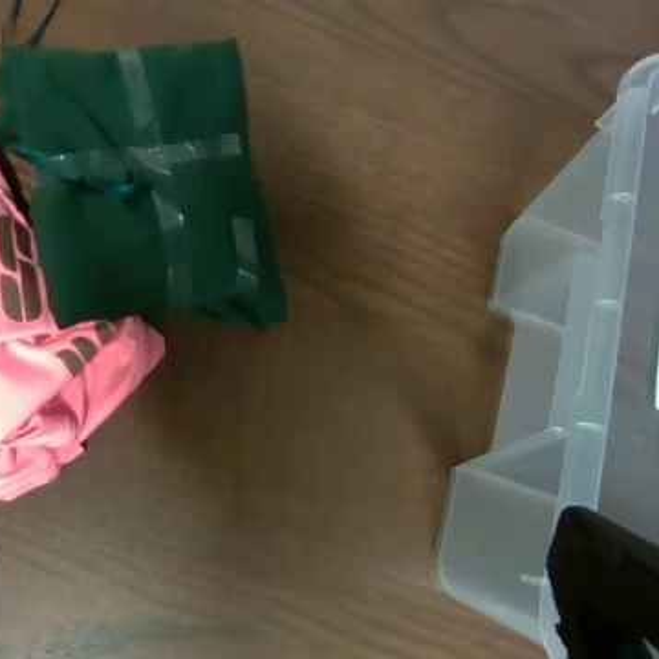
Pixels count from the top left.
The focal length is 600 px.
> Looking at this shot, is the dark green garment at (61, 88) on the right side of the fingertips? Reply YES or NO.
NO.
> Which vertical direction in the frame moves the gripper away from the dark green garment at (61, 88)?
Down.
